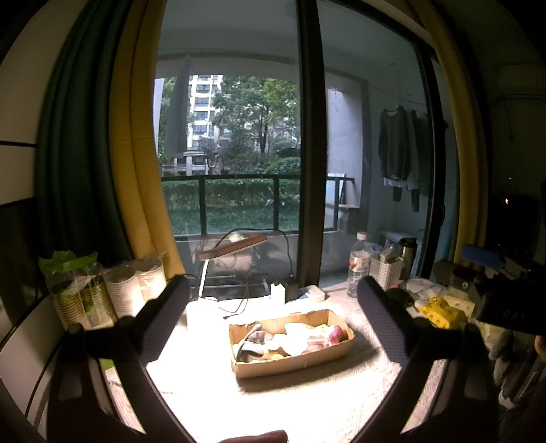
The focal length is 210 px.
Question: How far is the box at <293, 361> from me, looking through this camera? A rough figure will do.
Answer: 13 inches

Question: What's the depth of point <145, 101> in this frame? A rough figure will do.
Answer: 15 inches

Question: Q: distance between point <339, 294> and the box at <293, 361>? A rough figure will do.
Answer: 15 inches

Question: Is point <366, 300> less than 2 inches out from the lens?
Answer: no

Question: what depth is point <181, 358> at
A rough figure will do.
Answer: 14 inches

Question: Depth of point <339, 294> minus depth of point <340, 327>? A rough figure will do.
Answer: 10 inches

